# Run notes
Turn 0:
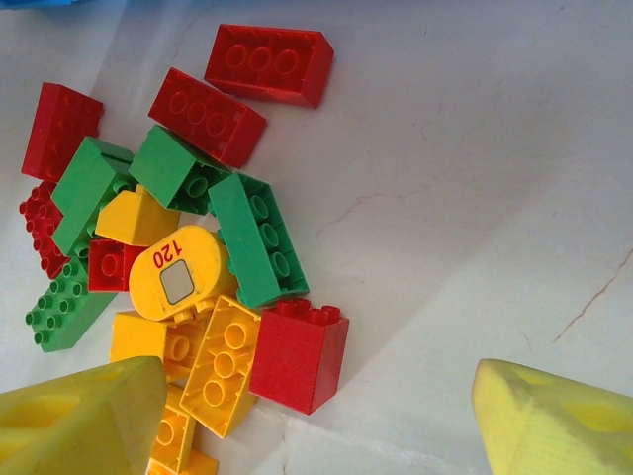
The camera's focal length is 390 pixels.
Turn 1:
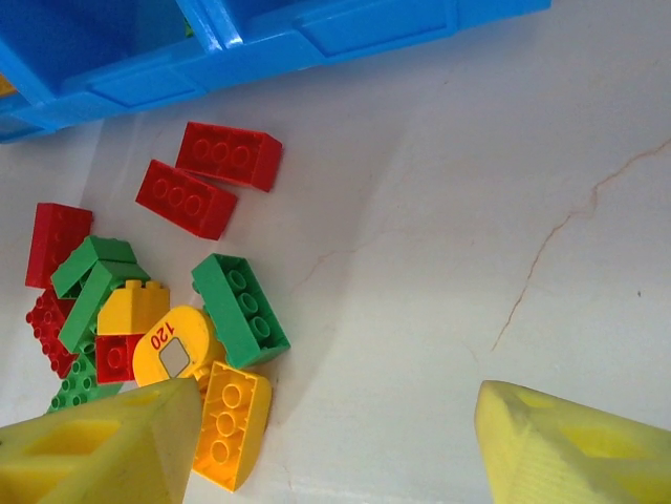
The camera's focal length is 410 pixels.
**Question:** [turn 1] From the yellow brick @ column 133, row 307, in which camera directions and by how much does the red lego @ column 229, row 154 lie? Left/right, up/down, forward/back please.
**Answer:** Right: 6.2 centimeters, then up: 9.3 centimeters, then back: 0.6 centimeters.

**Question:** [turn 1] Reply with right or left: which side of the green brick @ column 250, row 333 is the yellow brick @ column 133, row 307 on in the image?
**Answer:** Left.

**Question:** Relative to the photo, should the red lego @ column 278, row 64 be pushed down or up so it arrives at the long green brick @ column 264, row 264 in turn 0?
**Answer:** Down.

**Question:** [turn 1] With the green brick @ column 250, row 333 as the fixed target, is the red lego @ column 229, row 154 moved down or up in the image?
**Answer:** Down.

